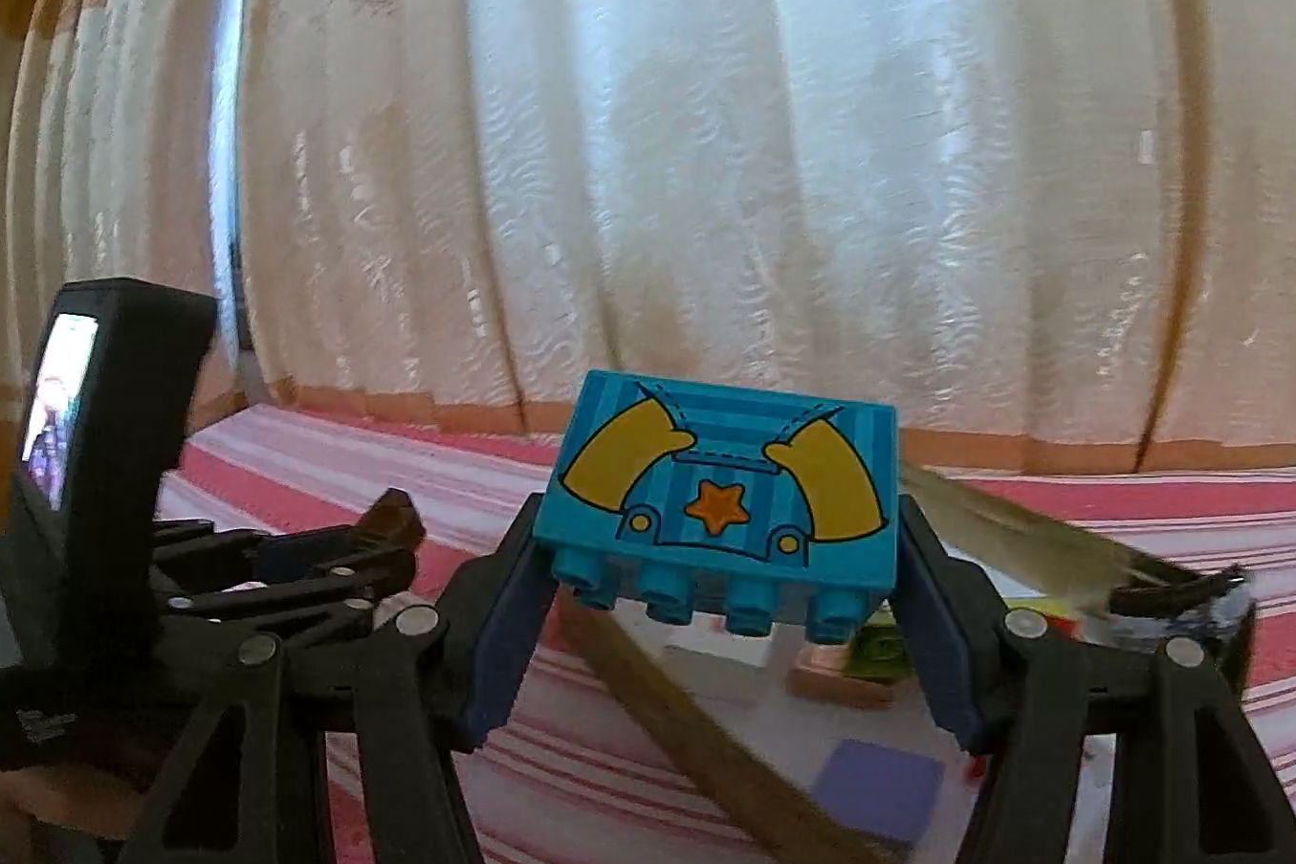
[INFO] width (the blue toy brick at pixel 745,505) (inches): 1.7
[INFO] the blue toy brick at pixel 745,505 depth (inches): 3.9
